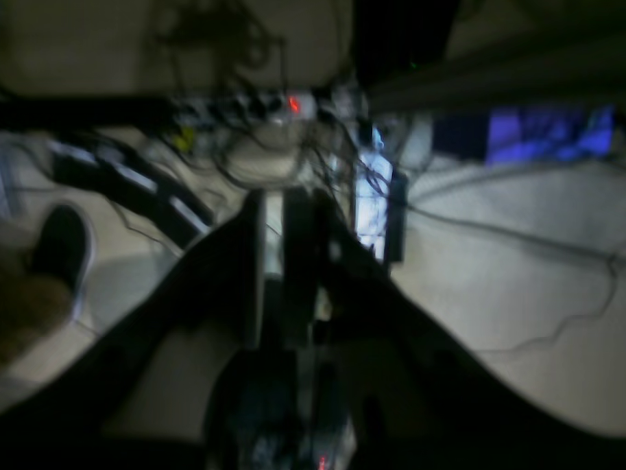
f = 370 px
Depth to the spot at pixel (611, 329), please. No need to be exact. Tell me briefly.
The depth is 99cm.
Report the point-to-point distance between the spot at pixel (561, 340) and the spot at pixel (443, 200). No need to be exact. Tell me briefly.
That's roughly 50cm.
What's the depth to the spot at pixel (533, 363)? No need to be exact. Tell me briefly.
I'd estimate 100cm.
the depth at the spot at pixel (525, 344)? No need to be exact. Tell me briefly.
About 99cm from the camera.
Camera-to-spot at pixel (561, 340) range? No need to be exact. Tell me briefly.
Looks like 99cm.
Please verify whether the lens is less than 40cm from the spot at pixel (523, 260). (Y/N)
N.
